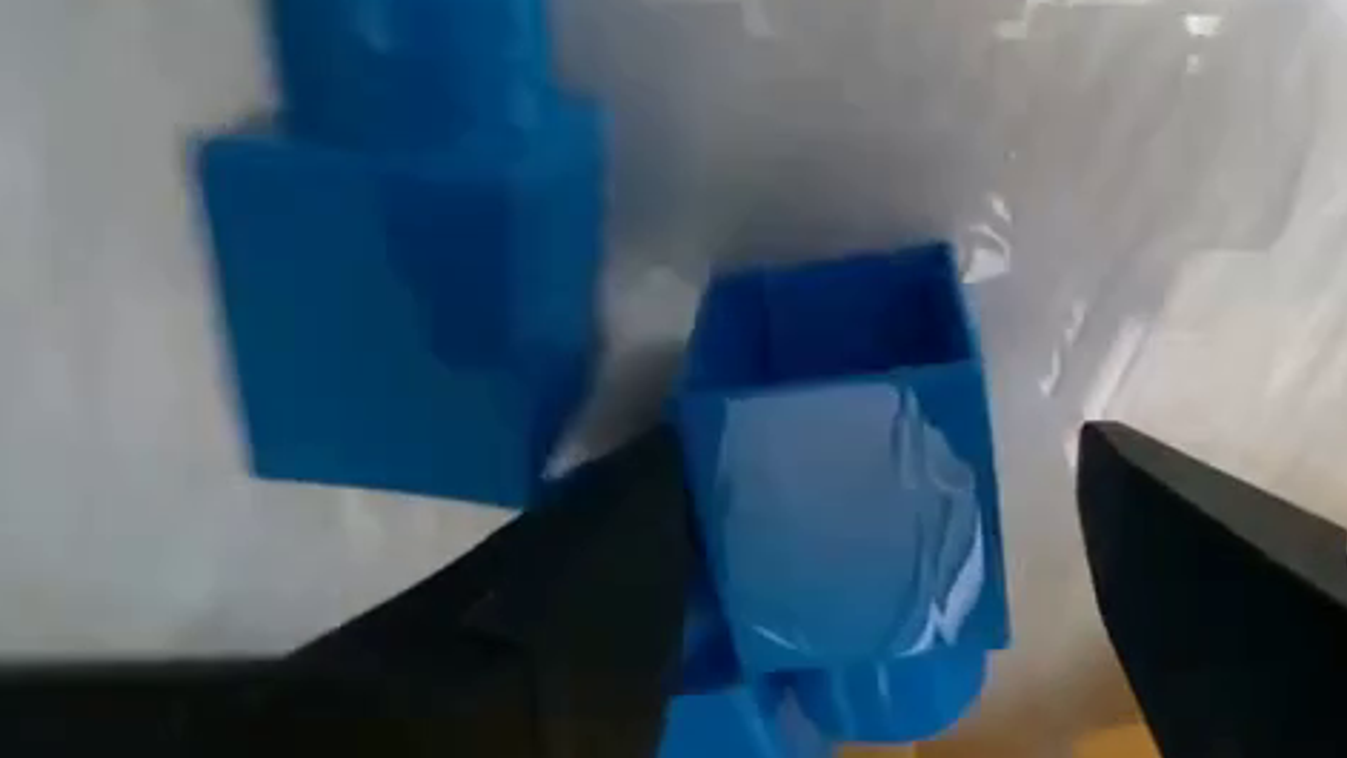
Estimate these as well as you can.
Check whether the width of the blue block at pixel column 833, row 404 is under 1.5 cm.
No
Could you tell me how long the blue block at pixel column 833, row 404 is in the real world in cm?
Approx. 4.8 cm
